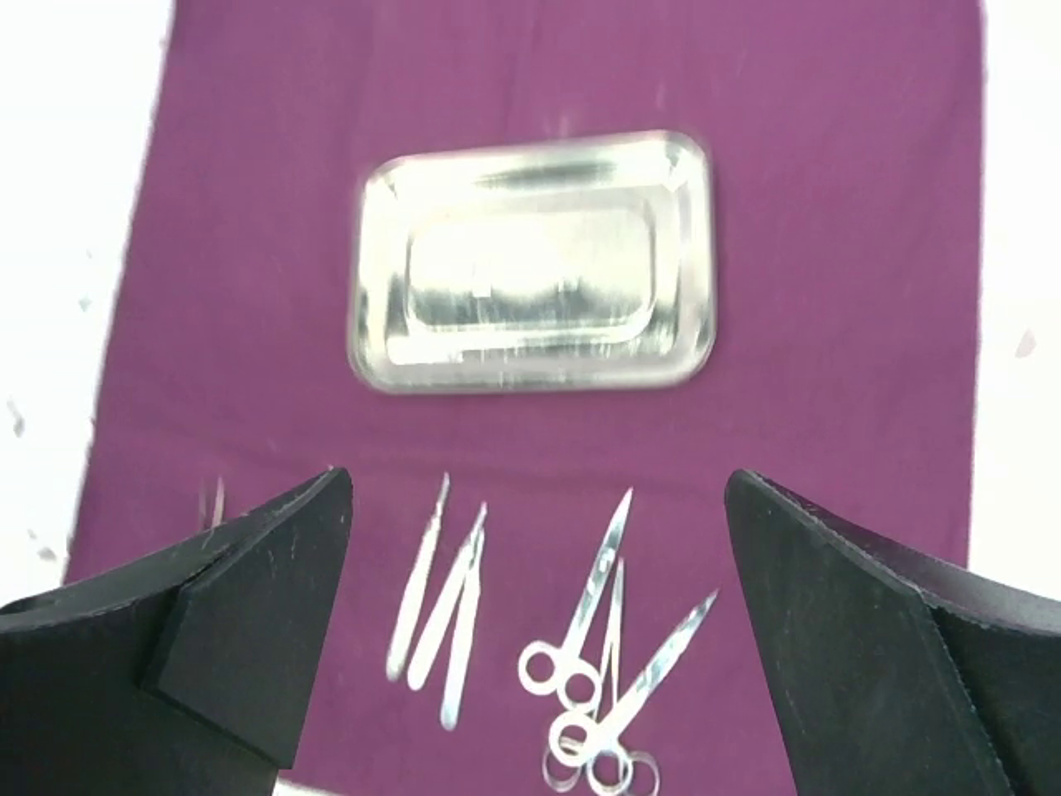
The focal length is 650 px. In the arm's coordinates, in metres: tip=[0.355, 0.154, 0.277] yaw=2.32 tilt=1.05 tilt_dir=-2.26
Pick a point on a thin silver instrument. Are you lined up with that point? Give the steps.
Thin silver instrument: at (421, 567)
Spot straight below the gripper: (639, 502)
Gap right in the picture ≈ -0.144 m
Gap up in the picture ≈ -0.043 m
Picture right, in the arm's axes = (cos(yaw), sin(yaw)) = (cos(2.32), sin(2.32)) = (-0.681, 0.732)
Picture up, in the arm's axes = (-sin(yaw), cos(yaw)) = (-0.732, -0.681)
Move = gap right × picture right + gap up × picture up = -0.144 × (-0.681, 0.732) + (-0.043) × (-0.732, -0.681) = (0.130, -0.076) m
Target = tip + move = (0.355, 0.154) + (0.130, -0.076) = (0.485, 0.078) m
Distance to move = √(0.130² + (-0.076)²) = 0.151 m
Lined up (within 0.02 m)? 0.151 ≥ 0.02, so no
